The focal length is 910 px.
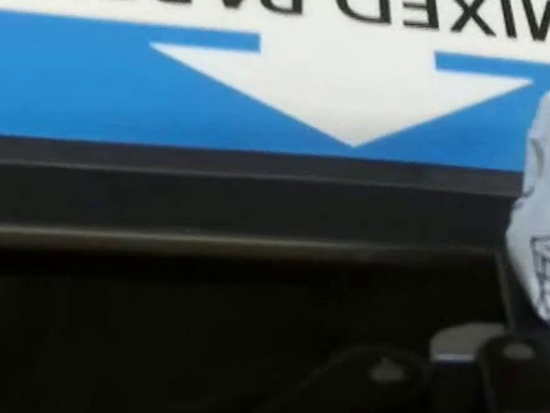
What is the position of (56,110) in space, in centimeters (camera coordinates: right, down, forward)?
(-4.8, -2.1, 21.0)

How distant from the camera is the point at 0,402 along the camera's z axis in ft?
1.722

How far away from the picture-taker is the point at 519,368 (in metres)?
0.120

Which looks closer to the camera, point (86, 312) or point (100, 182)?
point (100, 182)

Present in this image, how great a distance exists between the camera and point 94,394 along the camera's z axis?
56.7 cm

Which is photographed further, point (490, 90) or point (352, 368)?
point (490, 90)

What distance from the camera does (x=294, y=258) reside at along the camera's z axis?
20.0 centimetres

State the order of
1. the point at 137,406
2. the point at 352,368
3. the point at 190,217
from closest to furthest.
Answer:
the point at 352,368 < the point at 190,217 < the point at 137,406

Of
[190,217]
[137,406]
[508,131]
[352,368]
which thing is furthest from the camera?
[137,406]

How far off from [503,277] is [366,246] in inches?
1.95

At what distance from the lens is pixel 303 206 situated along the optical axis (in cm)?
20.3

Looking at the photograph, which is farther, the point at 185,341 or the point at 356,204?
the point at 185,341

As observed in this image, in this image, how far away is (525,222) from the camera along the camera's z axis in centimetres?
14.3

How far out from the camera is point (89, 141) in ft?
0.677

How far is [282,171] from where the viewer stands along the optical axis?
207 mm

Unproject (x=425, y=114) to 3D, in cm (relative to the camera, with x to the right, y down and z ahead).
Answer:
(3.7, -2.3, 22.1)

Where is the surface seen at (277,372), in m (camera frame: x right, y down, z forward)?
(0.003, 0.105, 0.586)

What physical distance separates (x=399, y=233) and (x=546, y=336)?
0.073 m

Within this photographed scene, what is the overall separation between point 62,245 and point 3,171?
0.067 feet

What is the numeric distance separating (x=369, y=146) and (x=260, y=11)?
0.049 metres

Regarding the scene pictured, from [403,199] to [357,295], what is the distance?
0.081 ft

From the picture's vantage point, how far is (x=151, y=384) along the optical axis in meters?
0.574

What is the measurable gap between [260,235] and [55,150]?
4.8 cm
